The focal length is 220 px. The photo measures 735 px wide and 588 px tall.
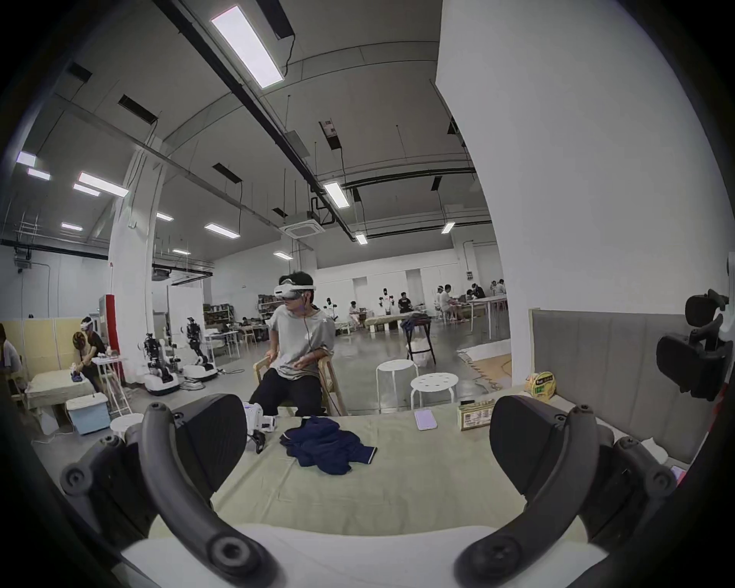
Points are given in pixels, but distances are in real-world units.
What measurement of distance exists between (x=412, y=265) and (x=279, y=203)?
5.702 m

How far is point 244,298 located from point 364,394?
8.788m

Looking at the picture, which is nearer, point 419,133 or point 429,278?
point 419,133

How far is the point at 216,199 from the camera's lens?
5.723 m

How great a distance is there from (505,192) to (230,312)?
10.816 metres

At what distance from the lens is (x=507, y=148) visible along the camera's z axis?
892mm

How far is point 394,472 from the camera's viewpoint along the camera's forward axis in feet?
1.700

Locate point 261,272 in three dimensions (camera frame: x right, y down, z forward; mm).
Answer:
(-4840, -1008, 9160)

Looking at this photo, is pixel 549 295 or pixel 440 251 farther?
pixel 440 251

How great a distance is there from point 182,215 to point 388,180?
747.9 centimetres

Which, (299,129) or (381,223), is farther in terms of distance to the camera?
(381,223)

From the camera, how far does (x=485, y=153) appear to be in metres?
1.154

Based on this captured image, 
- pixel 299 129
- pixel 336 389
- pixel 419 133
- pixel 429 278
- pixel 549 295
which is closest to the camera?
pixel 549 295

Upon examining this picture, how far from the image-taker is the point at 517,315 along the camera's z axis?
1207mm

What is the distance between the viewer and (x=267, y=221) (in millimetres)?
6801

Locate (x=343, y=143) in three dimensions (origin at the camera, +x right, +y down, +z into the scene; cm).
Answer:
(-66.9, -409.7, 497.3)

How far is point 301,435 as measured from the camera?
0.688 m

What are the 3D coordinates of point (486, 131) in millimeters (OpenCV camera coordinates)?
(782, -1080, 1031)

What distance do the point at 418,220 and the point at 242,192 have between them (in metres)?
7.251

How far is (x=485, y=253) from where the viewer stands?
8.158m

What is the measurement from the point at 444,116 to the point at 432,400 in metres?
6.063

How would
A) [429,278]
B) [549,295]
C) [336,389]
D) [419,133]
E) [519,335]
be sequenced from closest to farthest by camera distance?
1. [549,295]
2. [519,335]
3. [336,389]
4. [419,133]
5. [429,278]

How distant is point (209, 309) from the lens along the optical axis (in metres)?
8.864
